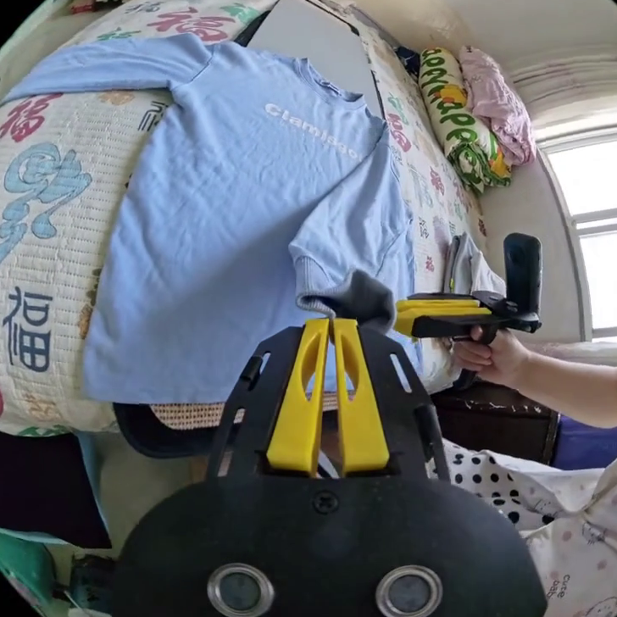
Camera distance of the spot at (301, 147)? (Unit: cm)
40.0 cm
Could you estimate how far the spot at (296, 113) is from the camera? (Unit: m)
0.403 m
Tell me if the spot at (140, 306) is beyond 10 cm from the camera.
yes
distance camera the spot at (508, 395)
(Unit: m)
0.697 m
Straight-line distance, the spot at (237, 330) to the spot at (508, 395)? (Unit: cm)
101.9 cm
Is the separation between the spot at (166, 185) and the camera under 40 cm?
yes
